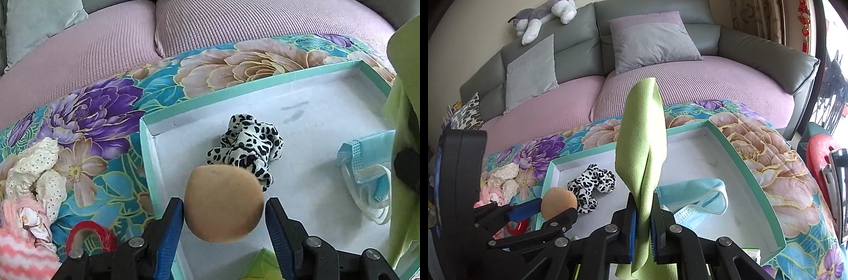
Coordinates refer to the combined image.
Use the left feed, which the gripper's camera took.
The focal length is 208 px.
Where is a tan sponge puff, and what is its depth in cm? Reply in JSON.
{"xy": [224, 207], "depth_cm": 10.9}
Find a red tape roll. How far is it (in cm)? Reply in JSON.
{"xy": [91, 236], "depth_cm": 15.3}
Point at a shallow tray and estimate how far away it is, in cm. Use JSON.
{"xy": [291, 79], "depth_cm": 20.9}
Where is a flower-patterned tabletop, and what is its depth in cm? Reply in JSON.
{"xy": [95, 120], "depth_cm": 22.4}
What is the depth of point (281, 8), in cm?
38.0
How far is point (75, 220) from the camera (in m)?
0.160
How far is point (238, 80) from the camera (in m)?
0.244
